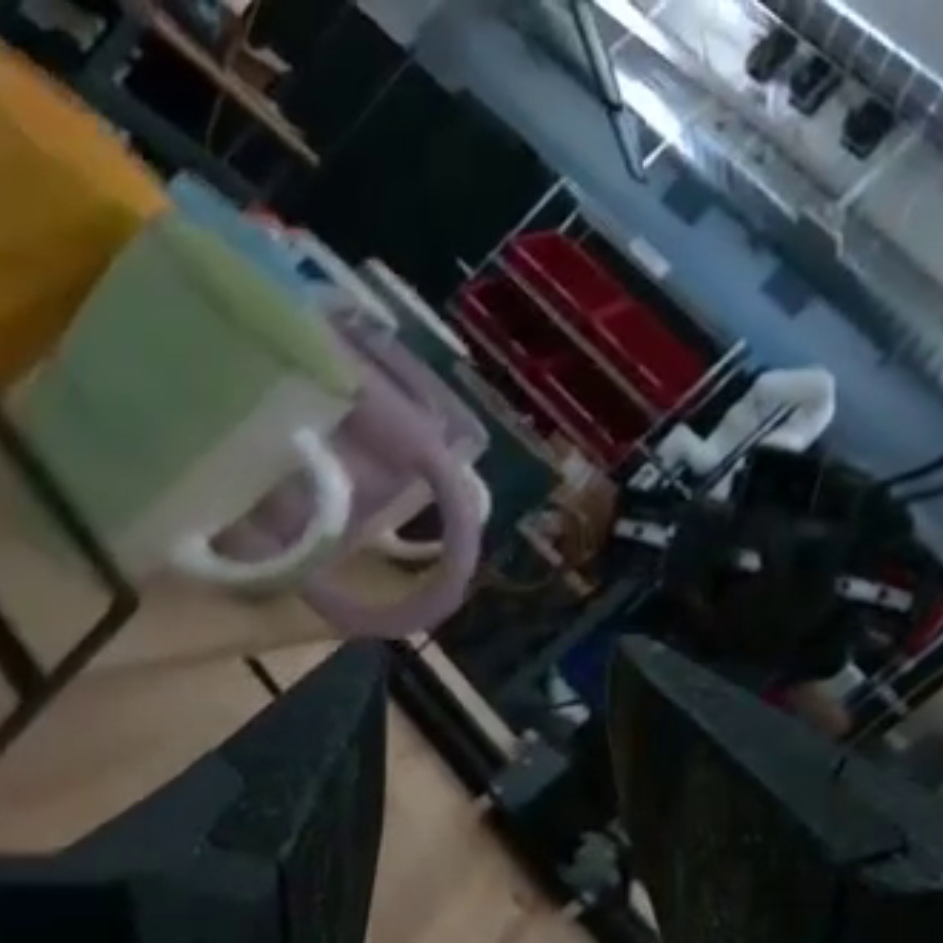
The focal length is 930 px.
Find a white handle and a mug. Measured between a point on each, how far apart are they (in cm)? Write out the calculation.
White handle: pixel (198, 561), depth ≈ 29.9 cm
Mug: pixel (184, 401), depth ≈ 26.7 cm
Gap across the image ≈ 4.8 cm
Depth gap = 29.9 - 26.7 = 3.2 cm
Total distance = √(gap across the image² + depth gap²) = √(4.8² + 3.2²) = 5.8 cm
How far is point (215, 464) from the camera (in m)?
0.279
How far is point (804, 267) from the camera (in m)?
4.592
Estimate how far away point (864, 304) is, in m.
4.436
